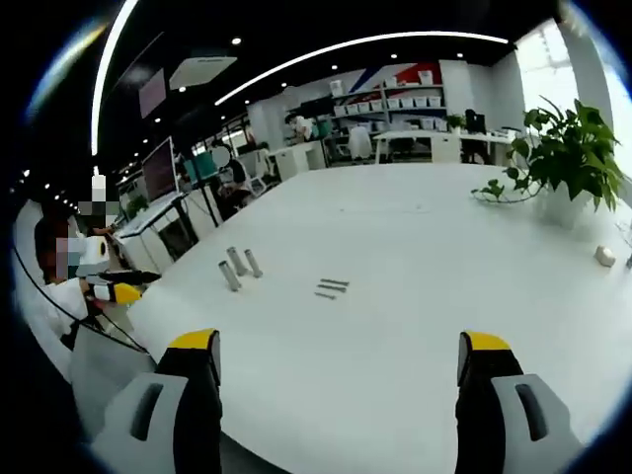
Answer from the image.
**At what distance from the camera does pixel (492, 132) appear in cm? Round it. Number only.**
221

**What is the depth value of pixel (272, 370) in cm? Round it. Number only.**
23

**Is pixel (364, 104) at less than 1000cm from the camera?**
Yes.

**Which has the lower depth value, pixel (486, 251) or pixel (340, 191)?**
pixel (486, 251)

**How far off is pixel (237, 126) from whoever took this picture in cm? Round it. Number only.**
513

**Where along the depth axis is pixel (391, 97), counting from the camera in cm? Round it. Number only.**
407

